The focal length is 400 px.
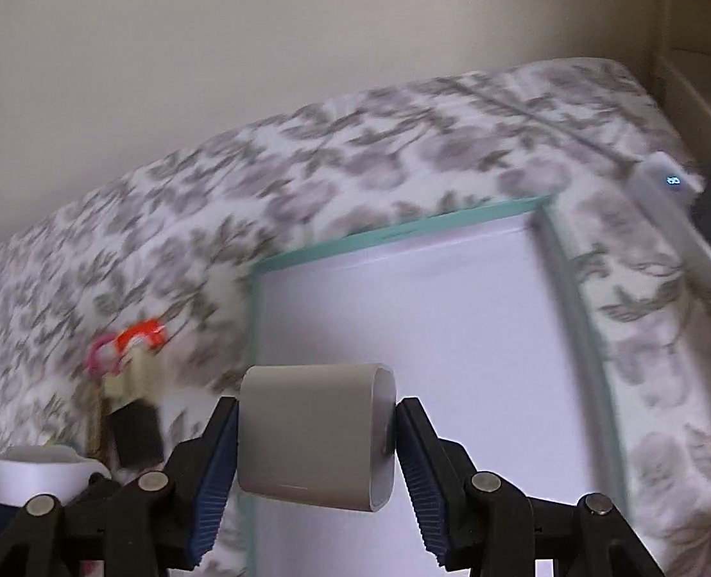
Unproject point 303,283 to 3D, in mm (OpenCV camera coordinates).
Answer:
(-42, -4, 319)

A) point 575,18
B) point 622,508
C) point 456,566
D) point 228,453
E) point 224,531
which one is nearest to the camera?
point 456,566

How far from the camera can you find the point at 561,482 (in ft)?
0.66

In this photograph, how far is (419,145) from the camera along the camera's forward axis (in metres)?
0.36

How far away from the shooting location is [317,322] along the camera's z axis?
0.984 ft

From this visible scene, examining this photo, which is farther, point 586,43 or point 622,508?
point 586,43

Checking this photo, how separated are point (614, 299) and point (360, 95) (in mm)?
345

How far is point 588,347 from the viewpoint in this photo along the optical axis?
0.729 ft

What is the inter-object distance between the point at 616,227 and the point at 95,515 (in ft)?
1.16

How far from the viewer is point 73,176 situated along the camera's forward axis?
1.720ft

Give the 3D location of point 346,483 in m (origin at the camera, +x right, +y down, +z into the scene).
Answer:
(-0.001, 0.048, 0.089)

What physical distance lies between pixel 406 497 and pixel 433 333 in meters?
0.11

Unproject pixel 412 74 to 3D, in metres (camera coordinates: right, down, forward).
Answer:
(0.074, -0.259, 0.427)

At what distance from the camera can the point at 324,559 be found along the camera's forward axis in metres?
0.21

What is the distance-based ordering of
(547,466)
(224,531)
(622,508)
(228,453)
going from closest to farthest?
1. (228,453)
2. (622,508)
3. (547,466)
4. (224,531)

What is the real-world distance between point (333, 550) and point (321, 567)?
1.5 cm

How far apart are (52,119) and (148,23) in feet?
0.79

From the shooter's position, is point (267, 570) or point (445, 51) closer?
point (267, 570)

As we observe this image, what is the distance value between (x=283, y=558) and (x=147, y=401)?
0.564 feet

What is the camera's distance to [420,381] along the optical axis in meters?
0.26

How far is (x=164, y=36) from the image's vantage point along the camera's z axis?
36.5cm

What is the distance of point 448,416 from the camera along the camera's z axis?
241mm

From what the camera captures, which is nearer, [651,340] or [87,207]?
[651,340]
